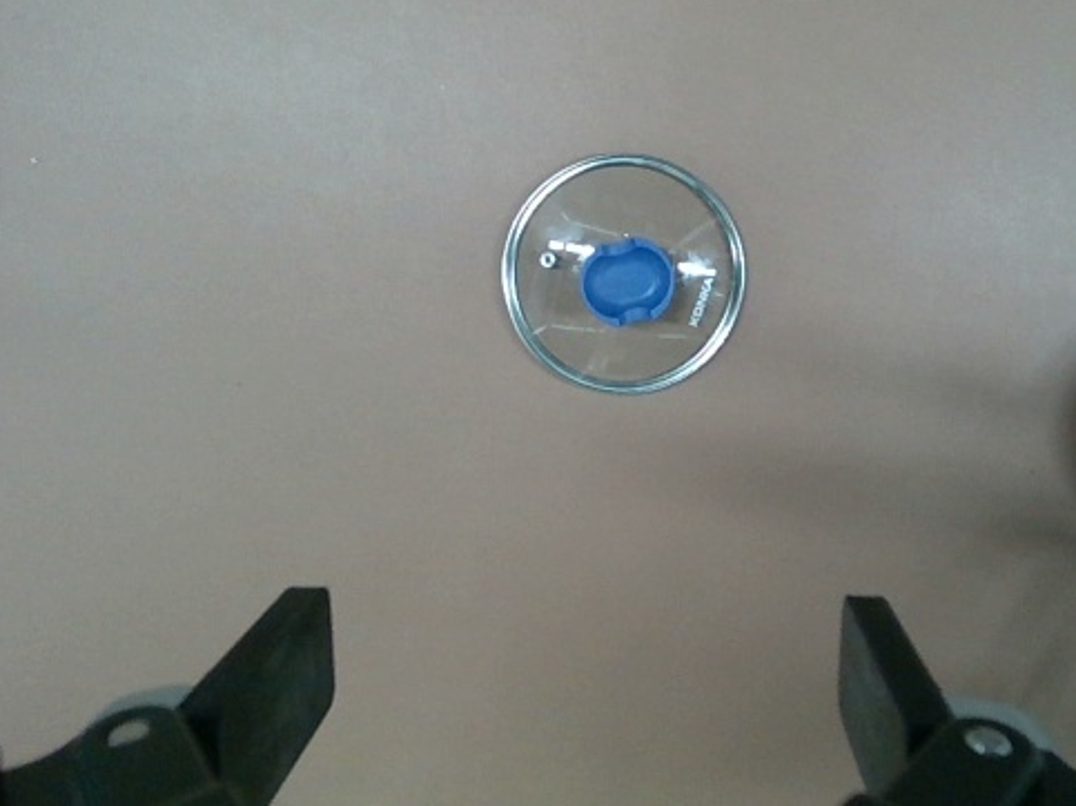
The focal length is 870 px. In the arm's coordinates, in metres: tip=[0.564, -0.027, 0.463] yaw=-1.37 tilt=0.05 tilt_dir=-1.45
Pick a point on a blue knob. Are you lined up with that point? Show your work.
Blue knob: at (627, 281)
Where the gripper would land: (595, 346)
Gap right in the image ≈ 0.022 m
Gap up in the image ≈ 0.050 m
Image right, in the arm's axes = (cos(yaw), sin(yaw)) = (cos(-1.37), sin(-1.37)) = (0.199, -0.980)
Image up, in the arm's axes = (-sin(yaw), cos(yaw)) = (0.980, 0.199)
Move = gap right × image right + gap up × image up = 0.022 × (0.199, -0.980) + 0.050 × (0.980, 0.199) = (0.053, -0.012) m
Goal = tip + move = (0.564, -0.027) + (0.053, -0.012) = (0.617, -0.039) m
Length of the move = √(0.053² + (-0.012)²) = 0.054 m
Lined up (within 0.02 m)? 0.054 ≥ 0.02, so no
